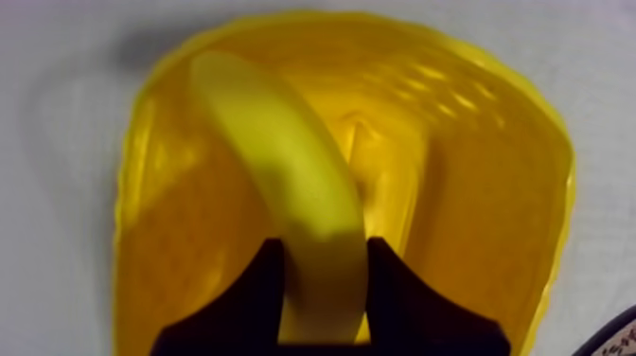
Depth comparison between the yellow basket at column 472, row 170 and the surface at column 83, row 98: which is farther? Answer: the surface at column 83, row 98
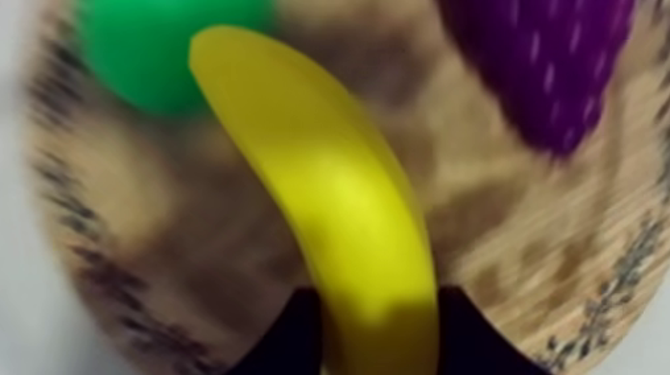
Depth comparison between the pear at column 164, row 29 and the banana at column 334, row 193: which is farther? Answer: the pear
